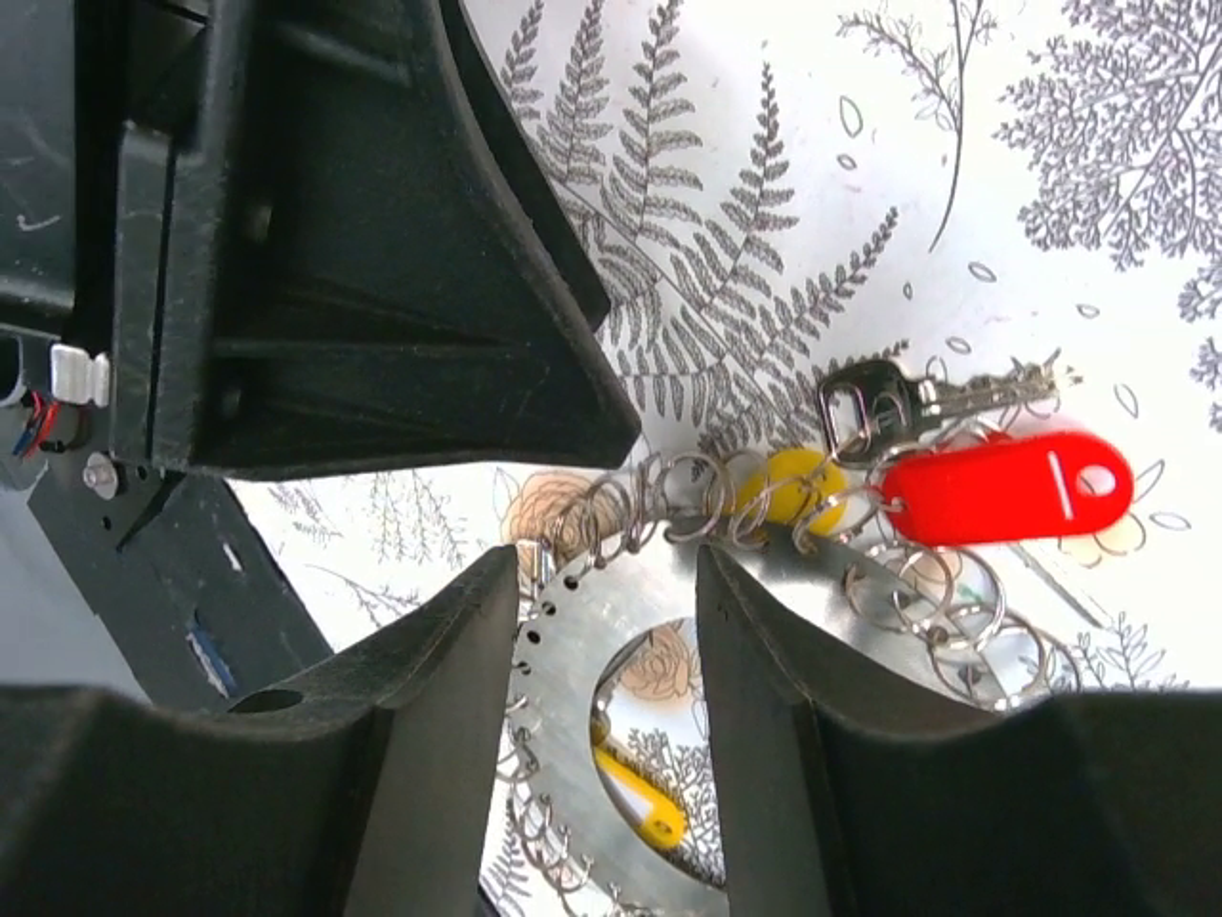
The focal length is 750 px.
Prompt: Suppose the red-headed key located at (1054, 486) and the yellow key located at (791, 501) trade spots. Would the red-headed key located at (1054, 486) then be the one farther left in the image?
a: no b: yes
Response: b

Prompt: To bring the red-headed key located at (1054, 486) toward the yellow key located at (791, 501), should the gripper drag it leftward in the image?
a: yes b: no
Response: a

